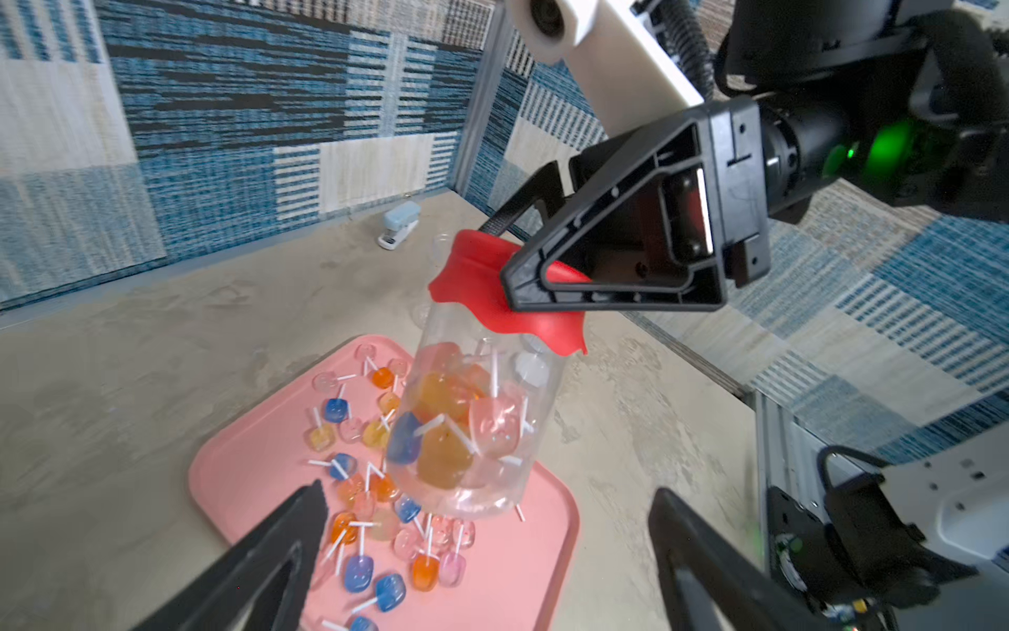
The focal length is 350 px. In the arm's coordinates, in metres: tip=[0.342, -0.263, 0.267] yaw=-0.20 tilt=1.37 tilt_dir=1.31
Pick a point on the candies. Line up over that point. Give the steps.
Candies: pixel (425, 572)
Where the gripper would land: below the image
Gap right in the image ≈ 0.022 m
Gap up in the image ≈ 0.052 m
Image right, in the arm's axes = (cos(yaw), sin(yaw)) = (cos(-0.20), sin(-0.20)) = (0.980, -0.199)
Image up, in the arm's axes = (-sin(yaw), cos(yaw)) = (0.199, 0.980)
Move = gap right · image right + gap up · image up = 0.022 · (0.980, -0.199) + 0.052 · (0.199, 0.980) = (0.032, 0.047) m
Target = tip + move = (0.342, -0.263) + (0.032, 0.047) = (0.374, -0.216) m
Length of the move = √(0.032² + 0.047²) = 0.057 m
Already lined up (within 0.02 m)? 0.057 ≥ 0.02, so no
